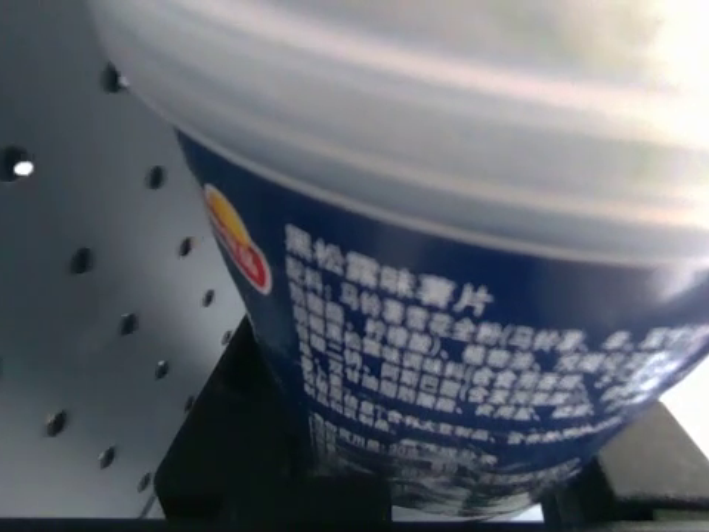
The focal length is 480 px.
Q: Tell me how far into the scene the surface at (12, 470) sits, measured from the camera.
A: ~10.5 cm.
Q: Quick one: the surface at (3, 50) or the surface at (40, 373), which is farther out from the camera?
A: The surface at (40, 373).
Q: Figure out whether the surface at (28, 77) or the surface at (166, 219) is nearer the camera.
A: The surface at (28, 77).
Q: camera to the surface at (124, 231) distance pls
A: ~11.9 cm.
Q: Straight-line distance, the surface at (40, 373) to the surface at (3, 50)?
A: ~6.4 cm.
Q: Find the distance between the surface at (64, 263) and the camera.
A: ~10.5 cm.
